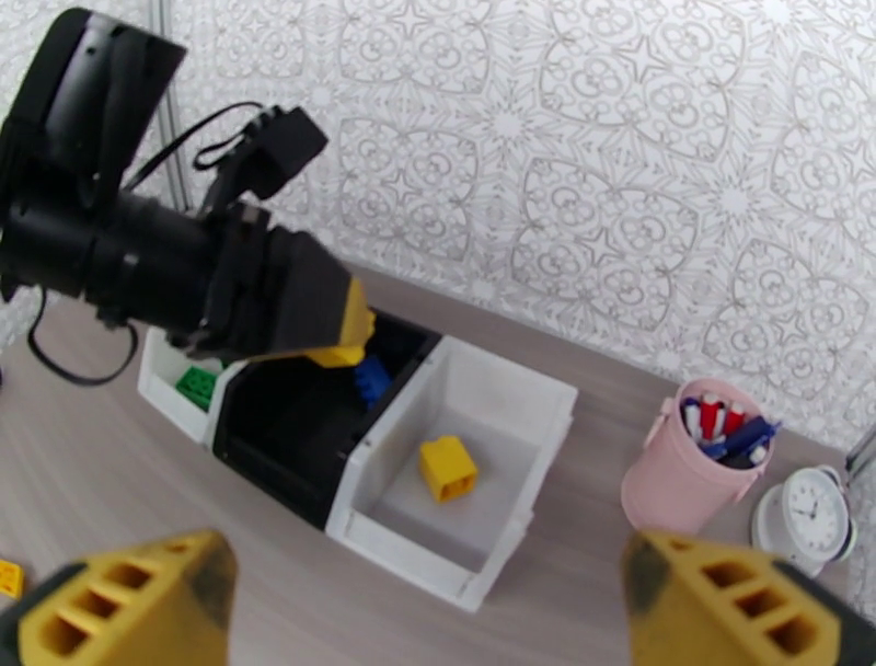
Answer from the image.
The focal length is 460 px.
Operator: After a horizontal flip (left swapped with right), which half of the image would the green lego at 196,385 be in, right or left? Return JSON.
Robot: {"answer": "right"}
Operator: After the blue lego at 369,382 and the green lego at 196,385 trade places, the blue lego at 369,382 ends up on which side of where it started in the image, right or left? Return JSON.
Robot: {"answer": "left"}
